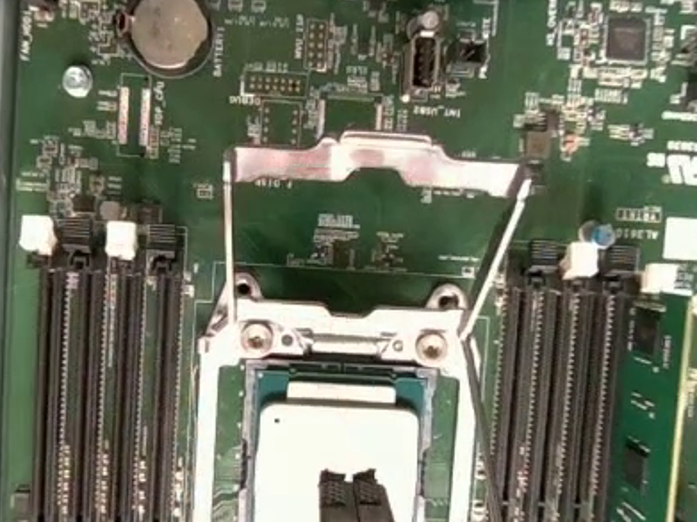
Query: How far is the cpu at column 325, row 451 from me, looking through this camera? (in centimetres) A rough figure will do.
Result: The depth is 19 centimetres.
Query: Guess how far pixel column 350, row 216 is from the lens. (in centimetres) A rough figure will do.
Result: It's about 19 centimetres away.
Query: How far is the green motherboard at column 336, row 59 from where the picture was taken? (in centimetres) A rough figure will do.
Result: 19 centimetres or so.
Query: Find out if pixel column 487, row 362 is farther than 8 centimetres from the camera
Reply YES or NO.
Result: YES
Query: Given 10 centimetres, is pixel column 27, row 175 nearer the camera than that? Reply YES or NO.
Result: NO
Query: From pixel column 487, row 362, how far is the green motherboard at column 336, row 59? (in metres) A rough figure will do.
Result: approx 0.09 metres
